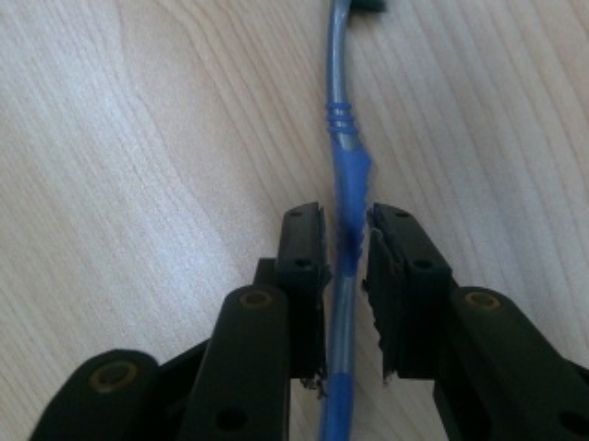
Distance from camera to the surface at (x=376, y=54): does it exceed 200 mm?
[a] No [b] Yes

a

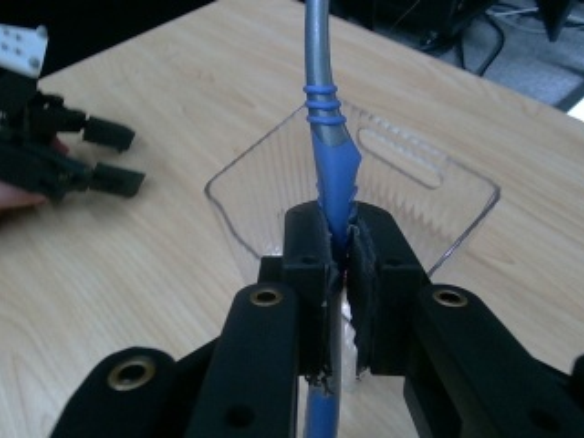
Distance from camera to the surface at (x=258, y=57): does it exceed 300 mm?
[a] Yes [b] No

a

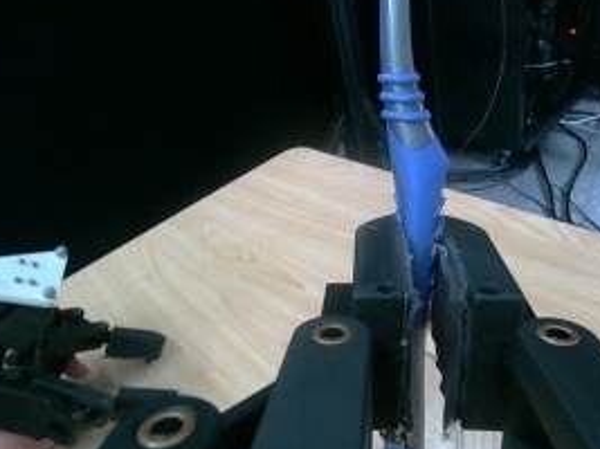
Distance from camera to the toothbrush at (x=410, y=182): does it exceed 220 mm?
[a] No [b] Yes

a

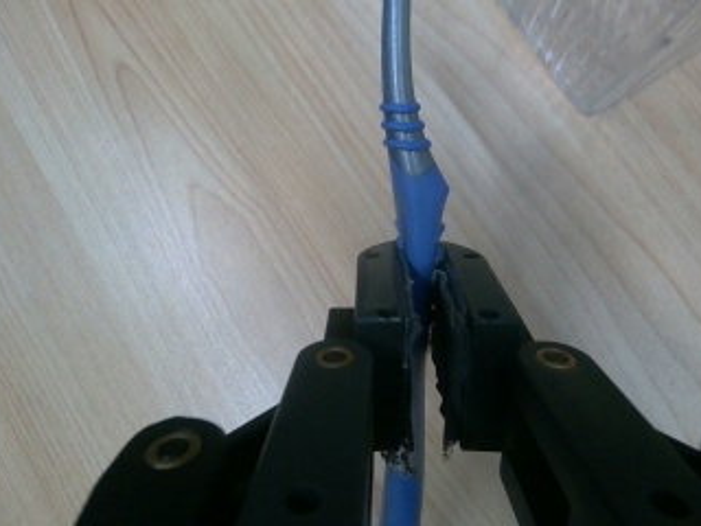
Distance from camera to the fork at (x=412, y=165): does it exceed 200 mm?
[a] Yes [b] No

b

